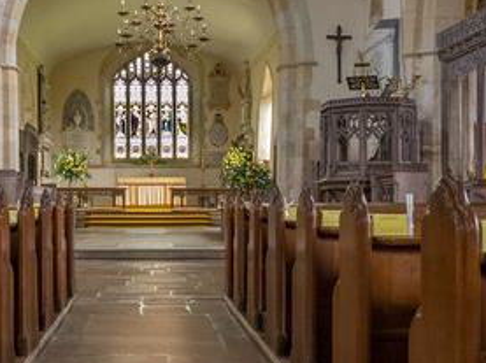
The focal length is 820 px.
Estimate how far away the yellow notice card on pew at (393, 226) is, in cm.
296.5
